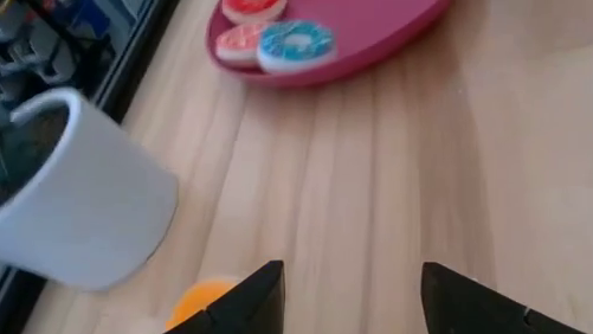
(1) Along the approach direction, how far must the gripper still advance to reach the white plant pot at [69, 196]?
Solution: 7.8 centimeters or so.
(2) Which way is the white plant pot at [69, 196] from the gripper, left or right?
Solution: Hmm, left.
